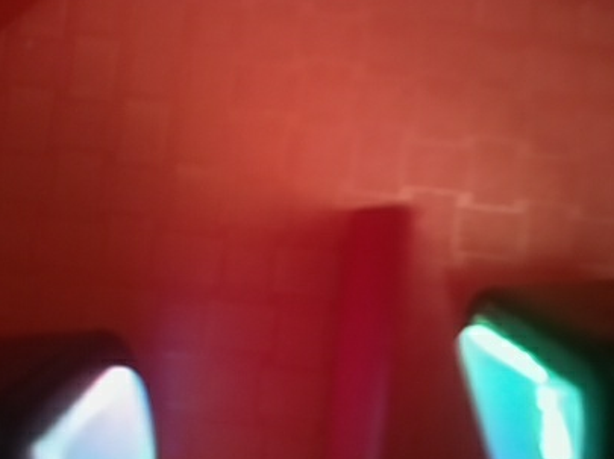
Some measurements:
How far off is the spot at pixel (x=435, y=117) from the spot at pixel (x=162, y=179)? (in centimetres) 4.0
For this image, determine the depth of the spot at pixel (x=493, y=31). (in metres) 0.071
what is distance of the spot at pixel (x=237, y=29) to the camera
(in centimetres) 6.9
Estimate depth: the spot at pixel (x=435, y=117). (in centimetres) 7.1
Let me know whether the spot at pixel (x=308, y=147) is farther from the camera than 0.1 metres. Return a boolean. false
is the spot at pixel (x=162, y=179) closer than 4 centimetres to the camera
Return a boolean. false
